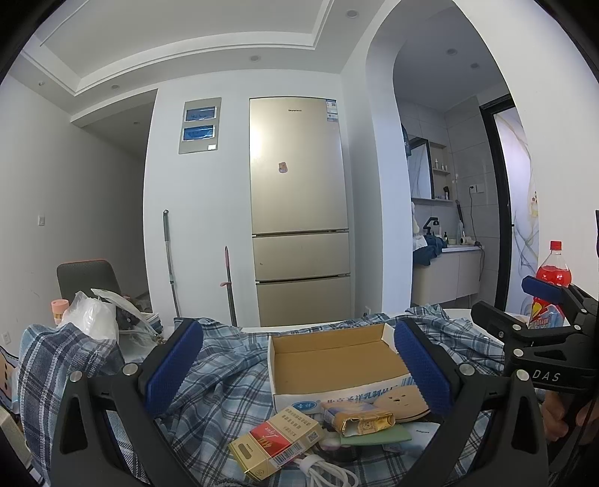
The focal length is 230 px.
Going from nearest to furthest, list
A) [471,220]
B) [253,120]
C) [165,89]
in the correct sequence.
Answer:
[253,120] < [165,89] < [471,220]

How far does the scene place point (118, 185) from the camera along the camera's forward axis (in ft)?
8.135

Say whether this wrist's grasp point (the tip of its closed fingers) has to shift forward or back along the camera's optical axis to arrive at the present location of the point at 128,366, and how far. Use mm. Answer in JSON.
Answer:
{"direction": "back", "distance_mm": 68}

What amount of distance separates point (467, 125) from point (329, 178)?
5.765 ft

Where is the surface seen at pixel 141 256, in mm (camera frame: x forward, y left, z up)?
(3103, 2572, -65)

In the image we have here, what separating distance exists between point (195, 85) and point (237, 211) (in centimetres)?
127.8

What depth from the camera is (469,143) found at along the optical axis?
160.5 cm

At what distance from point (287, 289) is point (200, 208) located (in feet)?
3.083

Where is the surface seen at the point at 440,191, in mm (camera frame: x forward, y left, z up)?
(1881, -1371, 595)

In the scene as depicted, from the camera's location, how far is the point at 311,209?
3.985ft

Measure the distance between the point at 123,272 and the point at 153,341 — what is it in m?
3.126

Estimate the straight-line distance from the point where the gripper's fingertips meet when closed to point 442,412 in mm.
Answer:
94

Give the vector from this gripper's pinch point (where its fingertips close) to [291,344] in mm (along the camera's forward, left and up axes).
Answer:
(288, 16, -142)

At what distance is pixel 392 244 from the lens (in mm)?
1381

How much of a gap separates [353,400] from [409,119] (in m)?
2.365

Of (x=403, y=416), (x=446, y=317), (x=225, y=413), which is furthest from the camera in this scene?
(x=446, y=317)

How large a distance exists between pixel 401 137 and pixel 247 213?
1.247 m

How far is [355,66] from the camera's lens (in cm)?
134.6

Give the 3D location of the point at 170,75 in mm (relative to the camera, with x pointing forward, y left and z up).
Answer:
(1369, 1174, 1612)

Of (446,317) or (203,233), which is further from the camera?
(203,233)

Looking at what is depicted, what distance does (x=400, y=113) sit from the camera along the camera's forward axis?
1.768m

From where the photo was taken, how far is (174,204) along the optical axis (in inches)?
61.45

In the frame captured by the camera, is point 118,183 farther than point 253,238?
Yes

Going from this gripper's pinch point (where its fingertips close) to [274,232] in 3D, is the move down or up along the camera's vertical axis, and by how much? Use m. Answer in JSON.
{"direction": "up", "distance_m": 0.140}

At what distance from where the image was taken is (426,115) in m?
1.809

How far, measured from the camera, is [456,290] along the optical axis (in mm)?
1491

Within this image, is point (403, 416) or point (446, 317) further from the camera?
point (446, 317)
